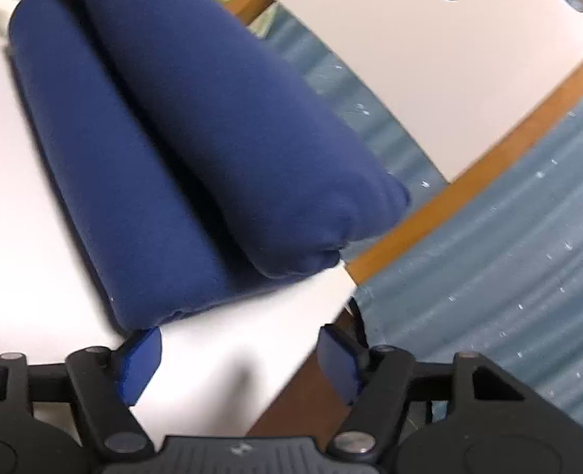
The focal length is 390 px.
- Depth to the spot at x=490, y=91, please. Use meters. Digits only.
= 0.37
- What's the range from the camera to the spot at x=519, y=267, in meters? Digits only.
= 1.12
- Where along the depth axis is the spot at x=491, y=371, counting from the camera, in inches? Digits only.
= 3
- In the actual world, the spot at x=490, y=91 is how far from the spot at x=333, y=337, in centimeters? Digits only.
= 38
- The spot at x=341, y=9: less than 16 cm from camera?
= Nope.
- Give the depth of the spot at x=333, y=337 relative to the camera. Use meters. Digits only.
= 0.11
